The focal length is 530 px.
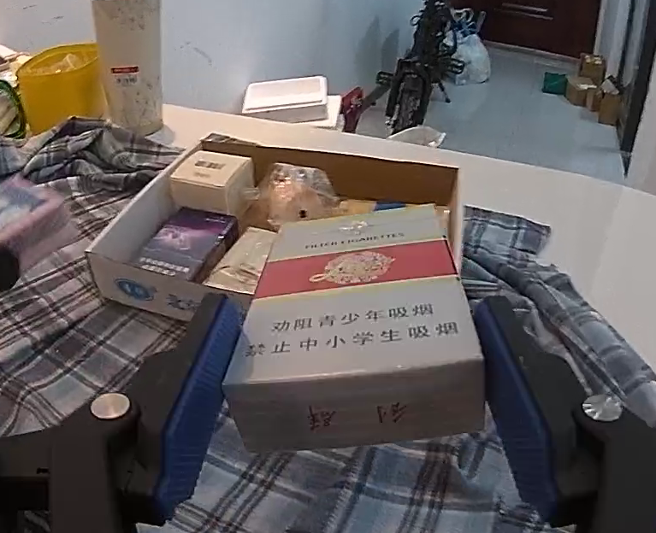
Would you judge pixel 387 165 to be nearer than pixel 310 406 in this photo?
No

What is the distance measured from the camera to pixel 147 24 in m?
0.513

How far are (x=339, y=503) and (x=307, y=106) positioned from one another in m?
1.376

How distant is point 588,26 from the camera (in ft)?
11.113

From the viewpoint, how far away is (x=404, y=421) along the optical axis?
11.1 centimetres

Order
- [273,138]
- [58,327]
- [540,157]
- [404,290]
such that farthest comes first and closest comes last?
[540,157]
[273,138]
[58,327]
[404,290]

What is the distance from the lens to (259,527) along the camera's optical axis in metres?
0.235

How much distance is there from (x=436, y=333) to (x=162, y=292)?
25.4cm

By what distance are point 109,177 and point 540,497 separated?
1.580 ft

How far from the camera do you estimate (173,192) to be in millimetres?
413

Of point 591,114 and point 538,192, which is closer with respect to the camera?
point 538,192

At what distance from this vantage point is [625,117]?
7.540ft

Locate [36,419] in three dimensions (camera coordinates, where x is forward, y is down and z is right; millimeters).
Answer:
(262, 95, -166)

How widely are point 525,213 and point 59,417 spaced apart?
16.58 inches

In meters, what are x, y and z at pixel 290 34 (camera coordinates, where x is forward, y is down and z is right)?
(1.729, -0.815, -0.139)

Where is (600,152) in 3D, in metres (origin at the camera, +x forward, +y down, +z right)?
(2.299, -0.520, 1.346)

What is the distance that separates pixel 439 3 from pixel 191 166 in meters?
2.309

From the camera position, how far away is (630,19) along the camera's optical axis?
7.965ft

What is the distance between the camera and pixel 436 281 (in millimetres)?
128

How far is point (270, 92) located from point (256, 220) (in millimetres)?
1217

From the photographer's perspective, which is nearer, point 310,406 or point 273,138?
point 310,406

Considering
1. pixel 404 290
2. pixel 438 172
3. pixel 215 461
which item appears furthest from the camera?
pixel 438 172

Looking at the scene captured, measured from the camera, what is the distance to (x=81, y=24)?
0.926 metres
